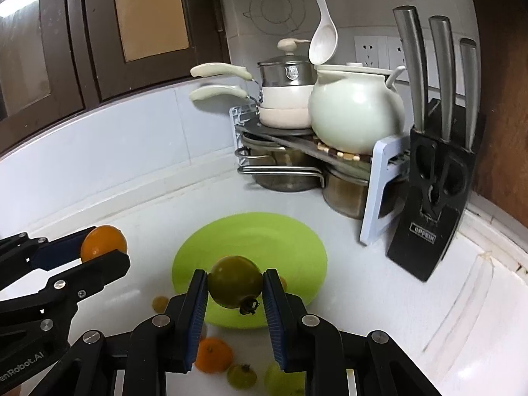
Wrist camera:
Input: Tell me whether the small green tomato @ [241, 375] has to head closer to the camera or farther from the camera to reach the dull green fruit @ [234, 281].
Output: closer
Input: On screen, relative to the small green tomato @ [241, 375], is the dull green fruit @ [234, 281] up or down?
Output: up
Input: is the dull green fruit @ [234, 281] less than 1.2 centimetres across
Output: no
